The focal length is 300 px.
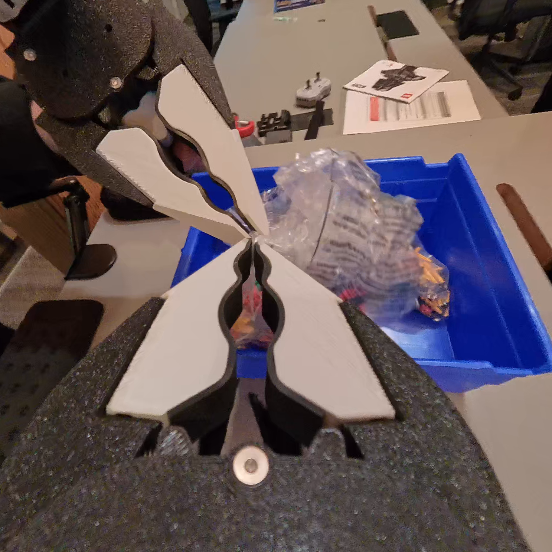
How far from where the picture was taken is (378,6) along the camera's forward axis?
117.0 centimetres

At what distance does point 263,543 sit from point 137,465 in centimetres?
2.4

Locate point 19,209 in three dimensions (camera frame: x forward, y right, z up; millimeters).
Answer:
(551, -513, 132)

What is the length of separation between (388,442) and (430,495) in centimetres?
1.1

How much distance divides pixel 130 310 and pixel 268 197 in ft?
0.902

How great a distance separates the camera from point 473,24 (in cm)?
190.2

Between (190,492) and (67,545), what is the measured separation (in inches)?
0.69

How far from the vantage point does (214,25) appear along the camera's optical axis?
4057 mm

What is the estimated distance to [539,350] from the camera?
7.77 inches

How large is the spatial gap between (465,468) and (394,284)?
0.411 ft

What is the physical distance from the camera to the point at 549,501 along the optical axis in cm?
23.2

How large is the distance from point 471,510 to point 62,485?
0.227 ft

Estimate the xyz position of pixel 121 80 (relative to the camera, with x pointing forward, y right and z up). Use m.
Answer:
(0.140, -0.077, 0.096)

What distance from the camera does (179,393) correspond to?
0.066 meters

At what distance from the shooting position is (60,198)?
0.545 m

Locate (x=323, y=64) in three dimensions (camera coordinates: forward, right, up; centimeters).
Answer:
(94.2, 14.2, 66.2)

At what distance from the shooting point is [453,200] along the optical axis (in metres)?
0.304

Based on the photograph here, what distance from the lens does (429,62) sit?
857 millimetres
